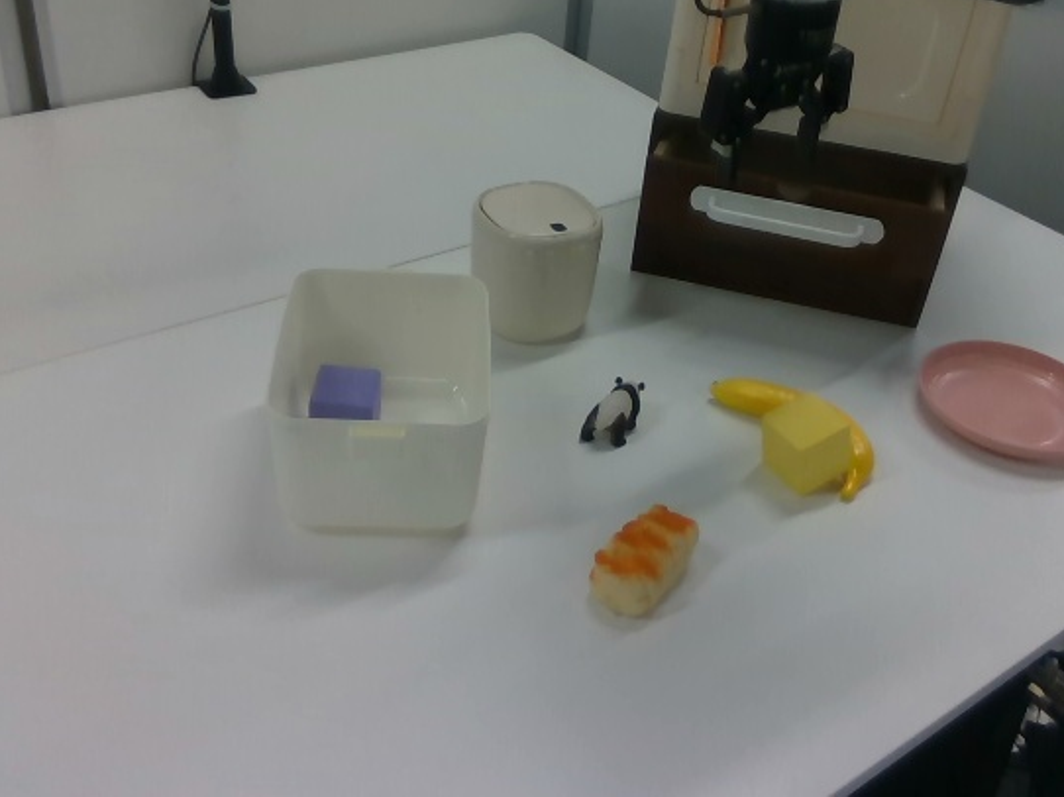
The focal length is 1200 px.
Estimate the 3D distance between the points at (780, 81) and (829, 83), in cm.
8.1
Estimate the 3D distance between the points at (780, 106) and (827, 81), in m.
0.067
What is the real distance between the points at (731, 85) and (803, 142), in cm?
13.8
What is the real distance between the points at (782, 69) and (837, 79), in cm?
7.3
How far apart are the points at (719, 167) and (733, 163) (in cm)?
1.4
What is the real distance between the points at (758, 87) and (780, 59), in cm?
3.3
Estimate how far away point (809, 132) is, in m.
1.099
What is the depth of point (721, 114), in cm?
101.7
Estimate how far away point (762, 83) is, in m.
1.023
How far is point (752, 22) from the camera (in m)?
1.006
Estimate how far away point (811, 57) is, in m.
1.000
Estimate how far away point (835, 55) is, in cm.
106.0
